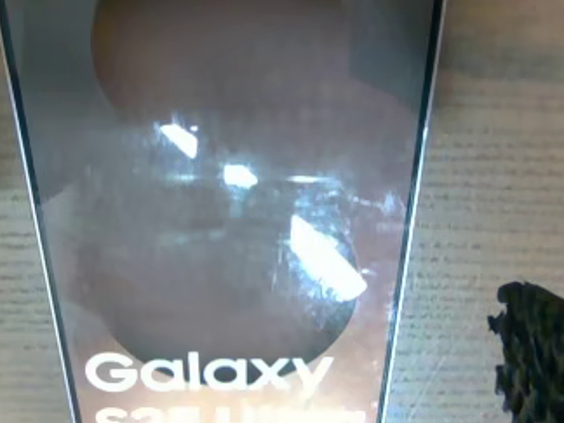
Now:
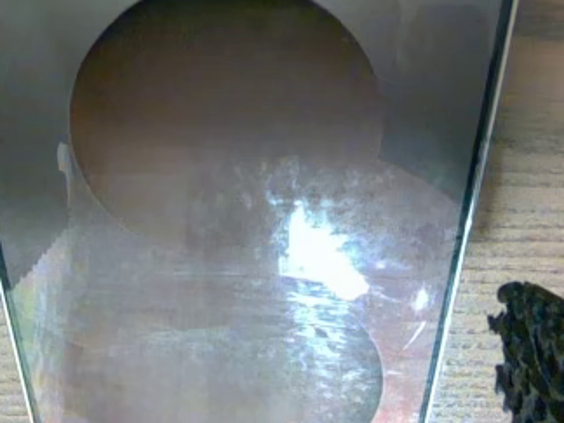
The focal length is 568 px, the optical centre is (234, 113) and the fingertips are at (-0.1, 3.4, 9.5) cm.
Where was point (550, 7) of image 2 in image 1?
out of view
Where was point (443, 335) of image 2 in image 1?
[408, 237]
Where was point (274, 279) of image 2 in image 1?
[263, 183]
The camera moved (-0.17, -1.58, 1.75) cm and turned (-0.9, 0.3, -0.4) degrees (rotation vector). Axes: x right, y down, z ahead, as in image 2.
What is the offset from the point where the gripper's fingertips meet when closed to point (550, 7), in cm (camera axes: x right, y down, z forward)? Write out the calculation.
In image 1: out of view, so can't triangulate
Estimated depth ≈ 8.8 cm
Right of the camera = (x - centre x) × depth / focal length = (550 - 234) × 8.8 / 568 = 4.9 cm
Down from the camera = (y - centre y) × depth / focal length = (7 - 113) × 8.8 / 568 = -1.6 cm
From the fingertips = (right, down, depth) - fingertips = (4.9, -1.6, 8.8) - (-0.1, 3.4, 9.5) = (5.0, -5.0, -0.7) cm
Would the fingertips close on that exact spot? no
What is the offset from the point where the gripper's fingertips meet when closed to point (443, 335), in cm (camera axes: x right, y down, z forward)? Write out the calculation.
In image 1: (408, 237)
Lens distortion: small
With the camera's turn undone = (408, 237) rotated by (0.9, -0.3, 0.4) degrees = (403, 229)
Disparity in y = 229 - 335 = -106 px
Pixels from centre = 229 - 113 = 116 px
Depth = (focal length × move down - pixels from centre × move ahead) / disparity = (568 × (-1.58) - 116 × 1.75) / (-106) = (-897.44 - 203) / (-106) = -1100.44 / (-106) = 10.4 cm
Right of the camera = (x - centre x) × depth / focal length = (443 - 234) × 10.4 / 568 = 3.8 cm
Down from the camera = (y - centre y) × depth / focal length = (335 - 113) × 10.4 / 568 = 4.1 cm
From the fingertips = (right, down, depth) - fingertips = (3.8, 4.1, 10.4) - (-0.1, 3.4, 9.5) = (3.9, 0.7, 0.9) cm
Would the fingertips close on that exact spot? maybe
